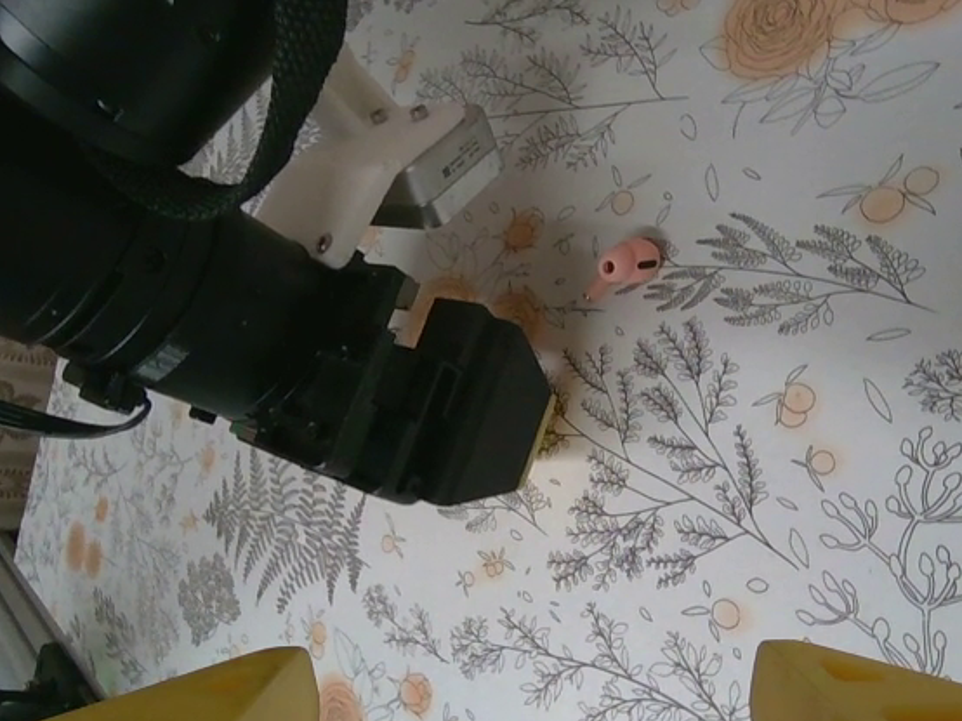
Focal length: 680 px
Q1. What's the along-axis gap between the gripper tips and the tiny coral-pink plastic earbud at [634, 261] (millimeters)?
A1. about 160 millimeters

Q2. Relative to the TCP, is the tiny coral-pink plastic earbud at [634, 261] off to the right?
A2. yes

